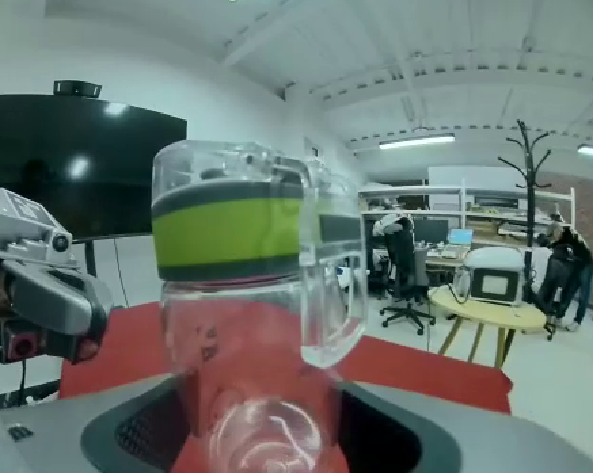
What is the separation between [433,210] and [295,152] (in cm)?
253.7

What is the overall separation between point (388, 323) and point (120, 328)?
2.447 m

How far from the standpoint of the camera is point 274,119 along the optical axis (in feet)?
7.596

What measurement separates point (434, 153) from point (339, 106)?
244.5 centimetres

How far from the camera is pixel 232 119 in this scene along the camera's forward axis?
1852 millimetres

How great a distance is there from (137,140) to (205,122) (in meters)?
0.885

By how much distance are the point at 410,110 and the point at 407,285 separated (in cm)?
262.6

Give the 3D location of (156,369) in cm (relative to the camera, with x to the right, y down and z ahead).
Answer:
(-28.1, 26.0, 29.7)

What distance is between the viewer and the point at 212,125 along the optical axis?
5.500 feet

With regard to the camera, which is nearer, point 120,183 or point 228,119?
point 120,183

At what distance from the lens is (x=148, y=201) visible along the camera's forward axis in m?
0.941

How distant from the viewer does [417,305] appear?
2335mm

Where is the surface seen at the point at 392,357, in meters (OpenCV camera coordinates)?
(0.218, 0.250, 0.379)

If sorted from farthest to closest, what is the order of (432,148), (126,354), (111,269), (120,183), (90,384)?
(432,148)
(111,269)
(120,183)
(126,354)
(90,384)

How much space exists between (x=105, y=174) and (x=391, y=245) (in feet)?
8.091

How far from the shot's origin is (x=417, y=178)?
4.740 meters

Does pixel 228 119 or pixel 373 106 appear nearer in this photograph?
pixel 228 119

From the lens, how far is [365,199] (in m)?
4.172

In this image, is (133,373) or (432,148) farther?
(432,148)

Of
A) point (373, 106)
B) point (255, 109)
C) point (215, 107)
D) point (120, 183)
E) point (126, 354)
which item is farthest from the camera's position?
point (373, 106)

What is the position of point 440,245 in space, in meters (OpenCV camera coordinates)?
(2.160, 0.063, 2.834)

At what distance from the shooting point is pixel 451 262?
232.5 cm

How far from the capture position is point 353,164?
4261 millimetres
